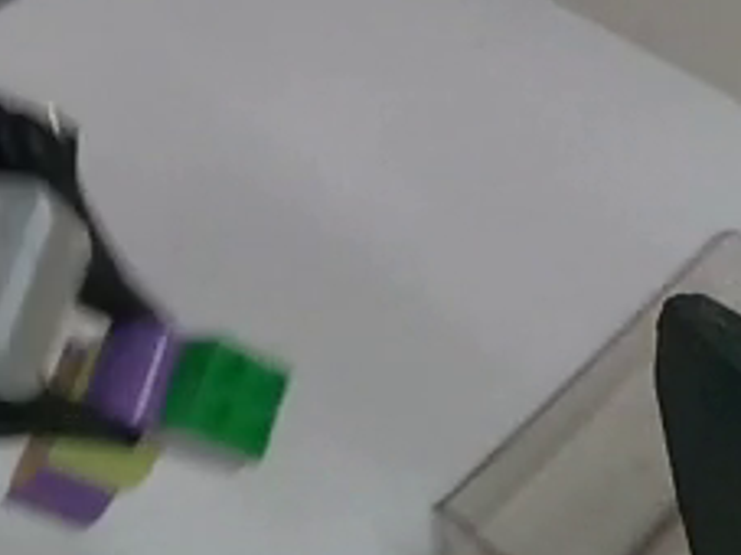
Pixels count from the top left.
If the green lego at (226, 396) had to go to where the purple brick at (138, 357) is, what would the move be in the camera's left/right, up/down and forward/back directions? Give it in inches.
1.1 inches to the left, then 0.5 inches up, then 0.0 inches forward

Is the green lego at (226, 396) too wide for fingers limited to a 3.1 inches opening?
no

